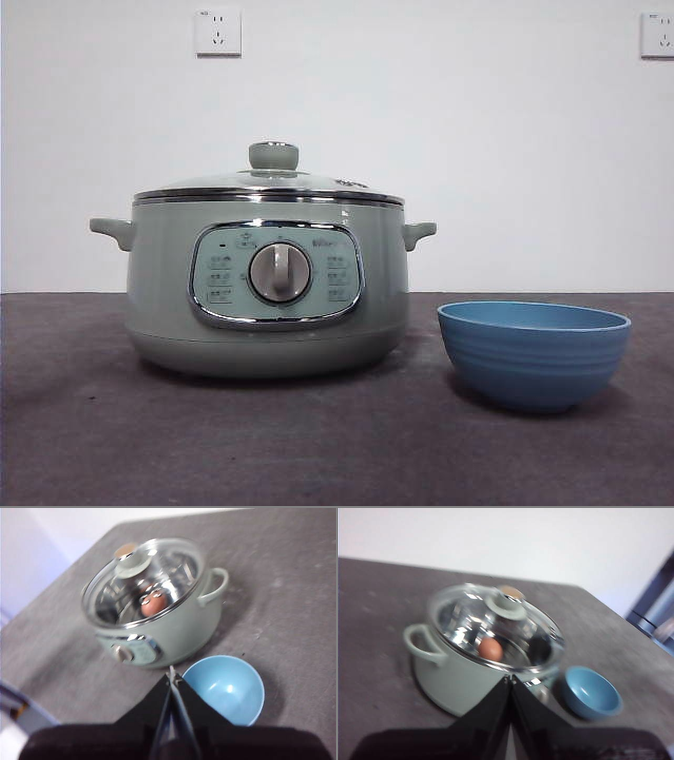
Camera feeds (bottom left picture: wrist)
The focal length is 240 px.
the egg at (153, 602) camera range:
0.458 m
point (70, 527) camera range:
1.164 m
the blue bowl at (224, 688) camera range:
0.373 m
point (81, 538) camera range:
1.193 m
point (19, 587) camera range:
1.316 m
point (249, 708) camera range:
0.333 m
